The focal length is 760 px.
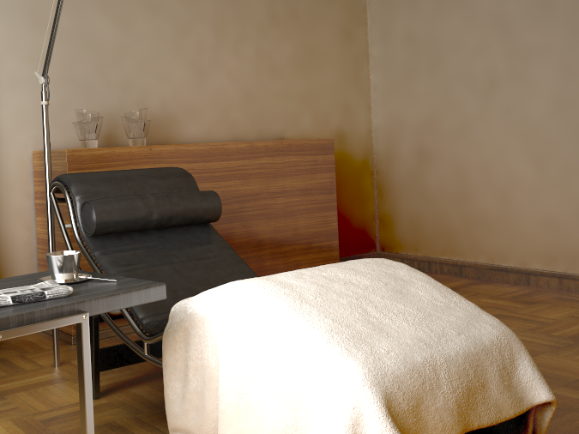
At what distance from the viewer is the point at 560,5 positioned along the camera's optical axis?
4.15m

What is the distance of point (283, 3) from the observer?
472 centimetres

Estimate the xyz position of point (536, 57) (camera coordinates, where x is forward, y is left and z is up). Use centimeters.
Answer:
(429, -138, 89)

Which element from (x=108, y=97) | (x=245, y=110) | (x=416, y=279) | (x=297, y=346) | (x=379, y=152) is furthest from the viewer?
(x=379, y=152)

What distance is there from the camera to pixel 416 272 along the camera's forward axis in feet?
7.41

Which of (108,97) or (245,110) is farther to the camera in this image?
(245,110)

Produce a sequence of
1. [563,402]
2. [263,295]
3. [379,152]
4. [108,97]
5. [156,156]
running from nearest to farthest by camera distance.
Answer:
1. [263,295]
2. [563,402]
3. [156,156]
4. [108,97]
5. [379,152]

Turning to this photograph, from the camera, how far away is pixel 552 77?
4.23 metres

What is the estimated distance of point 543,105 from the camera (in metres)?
4.29

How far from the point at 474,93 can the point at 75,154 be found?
2471 mm

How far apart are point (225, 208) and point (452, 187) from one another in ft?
5.28

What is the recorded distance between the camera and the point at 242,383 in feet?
6.43

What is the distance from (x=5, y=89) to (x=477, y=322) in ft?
8.58

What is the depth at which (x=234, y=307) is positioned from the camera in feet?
6.55

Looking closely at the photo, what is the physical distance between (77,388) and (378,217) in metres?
2.93

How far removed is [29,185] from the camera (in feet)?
12.2

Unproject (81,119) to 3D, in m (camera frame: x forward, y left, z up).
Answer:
(3.57, 1.00, 0.47)

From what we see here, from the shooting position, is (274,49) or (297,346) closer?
(297,346)

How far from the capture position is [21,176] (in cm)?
370

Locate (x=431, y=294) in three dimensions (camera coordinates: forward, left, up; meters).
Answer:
(2.13, -0.39, -0.21)

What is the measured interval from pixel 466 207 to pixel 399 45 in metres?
1.16

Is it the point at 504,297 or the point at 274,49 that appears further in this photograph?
the point at 274,49

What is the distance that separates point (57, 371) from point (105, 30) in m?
1.85
